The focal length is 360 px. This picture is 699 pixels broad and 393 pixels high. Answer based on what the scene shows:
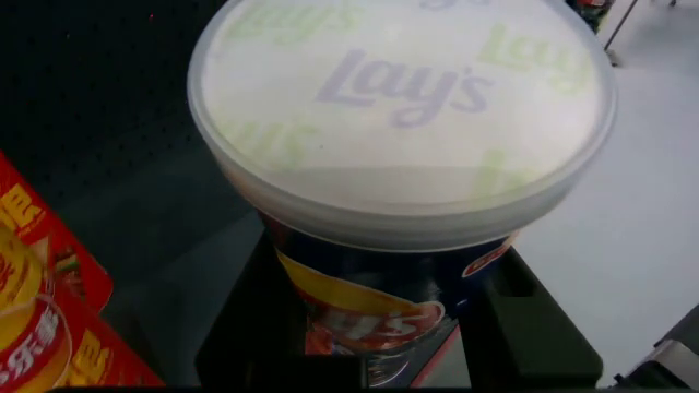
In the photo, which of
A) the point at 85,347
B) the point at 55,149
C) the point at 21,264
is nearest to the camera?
the point at 21,264

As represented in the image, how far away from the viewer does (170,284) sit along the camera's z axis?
324 millimetres

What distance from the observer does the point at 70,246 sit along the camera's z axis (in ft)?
0.85

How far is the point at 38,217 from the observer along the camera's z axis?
0.746 ft

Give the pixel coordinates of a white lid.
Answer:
(399, 104)

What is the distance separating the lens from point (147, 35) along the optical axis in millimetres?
361

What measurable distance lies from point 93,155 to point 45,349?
30.9 cm

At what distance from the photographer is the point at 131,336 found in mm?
288

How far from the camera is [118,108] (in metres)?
0.37

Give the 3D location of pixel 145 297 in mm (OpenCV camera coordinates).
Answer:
(-178, 84, 314)

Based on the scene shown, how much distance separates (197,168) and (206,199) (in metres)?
0.06

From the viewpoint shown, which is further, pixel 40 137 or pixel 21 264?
pixel 40 137

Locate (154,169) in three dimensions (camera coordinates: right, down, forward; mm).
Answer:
(-228, -38, 423)

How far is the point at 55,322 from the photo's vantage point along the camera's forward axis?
0.13 m

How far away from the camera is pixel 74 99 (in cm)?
34.1

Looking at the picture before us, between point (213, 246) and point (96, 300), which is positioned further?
point (213, 246)
